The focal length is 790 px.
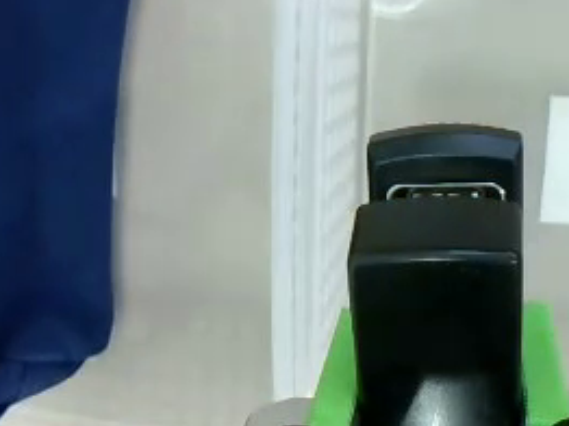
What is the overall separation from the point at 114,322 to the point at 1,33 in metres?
0.141

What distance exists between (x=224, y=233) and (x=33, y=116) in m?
0.092

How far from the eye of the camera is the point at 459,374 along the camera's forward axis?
0.119 m

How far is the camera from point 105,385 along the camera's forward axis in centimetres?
35.0

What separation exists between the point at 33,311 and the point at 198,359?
0.076 metres

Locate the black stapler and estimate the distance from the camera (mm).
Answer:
(437, 335), 118 mm

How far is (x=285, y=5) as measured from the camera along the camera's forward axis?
0.224 metres

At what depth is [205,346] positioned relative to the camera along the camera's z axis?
335mm

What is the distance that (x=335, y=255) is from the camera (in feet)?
0.897

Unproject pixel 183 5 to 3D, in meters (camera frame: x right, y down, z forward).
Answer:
(-0.041, -0.080, 0.303)

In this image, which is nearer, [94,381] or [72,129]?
[72,129]

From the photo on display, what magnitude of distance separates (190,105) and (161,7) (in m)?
0.040

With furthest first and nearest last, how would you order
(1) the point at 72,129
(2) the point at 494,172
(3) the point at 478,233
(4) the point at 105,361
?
(4) the point at 105,361 > (1) the point at 72,129 > (2) the point at 494,172 > (3) the point at 478,233

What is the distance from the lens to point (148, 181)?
0.323 metres

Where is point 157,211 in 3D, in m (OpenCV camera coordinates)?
(-0.053, 0.000, 0.325)

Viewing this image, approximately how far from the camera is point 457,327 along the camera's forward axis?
0.117m

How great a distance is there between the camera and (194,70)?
30.8 cm

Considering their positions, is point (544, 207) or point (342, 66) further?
point (544, 207)
